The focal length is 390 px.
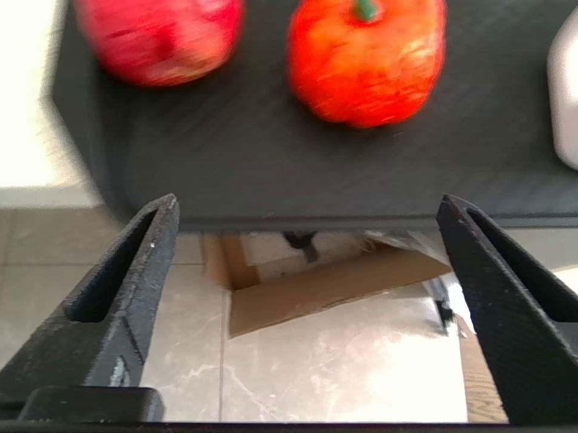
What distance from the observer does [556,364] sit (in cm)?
7.2

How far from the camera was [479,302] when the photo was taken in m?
0.099

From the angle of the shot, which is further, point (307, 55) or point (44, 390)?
point (307, 55)

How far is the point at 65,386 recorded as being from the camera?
0.060m

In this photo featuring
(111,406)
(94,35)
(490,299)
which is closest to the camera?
(111,406)

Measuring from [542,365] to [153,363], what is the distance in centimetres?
105.5

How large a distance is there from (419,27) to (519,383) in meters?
0.157

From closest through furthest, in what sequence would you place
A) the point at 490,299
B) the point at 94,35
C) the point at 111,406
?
the point at 111,406 < the point at 490,299 < the point at 94,35

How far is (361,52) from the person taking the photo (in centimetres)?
18.3

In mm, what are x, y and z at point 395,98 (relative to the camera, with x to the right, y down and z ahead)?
(52, -58, 193)

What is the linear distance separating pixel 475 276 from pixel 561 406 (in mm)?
36

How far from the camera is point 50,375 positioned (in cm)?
6.2

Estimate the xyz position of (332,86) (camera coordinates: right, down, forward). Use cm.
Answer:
(2.1, -6.4, 19.4)

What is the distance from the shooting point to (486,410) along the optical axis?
98.2cm

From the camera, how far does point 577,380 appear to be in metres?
0.067

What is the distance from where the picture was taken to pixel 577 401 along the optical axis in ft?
0.220

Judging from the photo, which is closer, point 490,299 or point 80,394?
point 80,394

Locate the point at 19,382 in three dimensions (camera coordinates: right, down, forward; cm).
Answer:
(-4.3, 2.7, 6.1)

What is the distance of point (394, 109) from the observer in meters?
0.198

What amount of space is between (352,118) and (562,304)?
0.143m

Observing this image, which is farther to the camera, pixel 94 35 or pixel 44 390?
pixel 94 35

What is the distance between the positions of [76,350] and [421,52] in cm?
18.1
